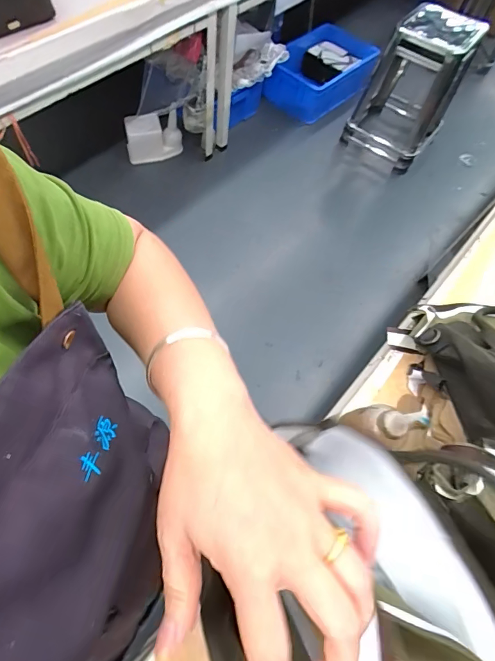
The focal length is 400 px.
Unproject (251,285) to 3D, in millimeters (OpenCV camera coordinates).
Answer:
(10, -208, 1743)

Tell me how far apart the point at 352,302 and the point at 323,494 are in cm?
147.8

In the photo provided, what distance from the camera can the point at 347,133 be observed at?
1863 mm

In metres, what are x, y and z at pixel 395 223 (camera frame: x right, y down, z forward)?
(0.650, -0.486, 1.787)

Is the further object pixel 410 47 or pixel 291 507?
pixel 410 47

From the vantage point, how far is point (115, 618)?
33.7 centimetres

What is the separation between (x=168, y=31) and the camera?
1.165 m

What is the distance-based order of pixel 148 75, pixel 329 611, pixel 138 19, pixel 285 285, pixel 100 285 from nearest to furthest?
1. pixel 329 611
2. pixel 100 285
3. pixel 138 19
4. pixel 148 75
5. pixel 285 285

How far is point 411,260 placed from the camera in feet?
5.479

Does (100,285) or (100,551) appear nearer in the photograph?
(100,551)

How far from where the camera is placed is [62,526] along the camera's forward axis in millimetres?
219

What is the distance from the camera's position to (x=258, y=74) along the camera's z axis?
1.672m

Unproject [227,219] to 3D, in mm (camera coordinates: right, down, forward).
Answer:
(-98, -521, 1803)

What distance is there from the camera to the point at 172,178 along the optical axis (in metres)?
1.773

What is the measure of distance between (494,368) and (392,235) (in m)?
1.407

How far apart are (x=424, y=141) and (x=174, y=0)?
1.293m

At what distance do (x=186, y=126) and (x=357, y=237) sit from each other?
87.7 cm

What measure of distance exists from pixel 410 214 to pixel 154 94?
120.0cm

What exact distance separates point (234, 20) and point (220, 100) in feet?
1.151

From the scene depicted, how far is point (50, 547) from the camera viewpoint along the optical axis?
21.3cm

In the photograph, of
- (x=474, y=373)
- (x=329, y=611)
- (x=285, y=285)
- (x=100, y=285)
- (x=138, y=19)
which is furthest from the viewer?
(x=285, y=285)

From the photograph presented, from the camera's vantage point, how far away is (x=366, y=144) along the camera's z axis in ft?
6.102
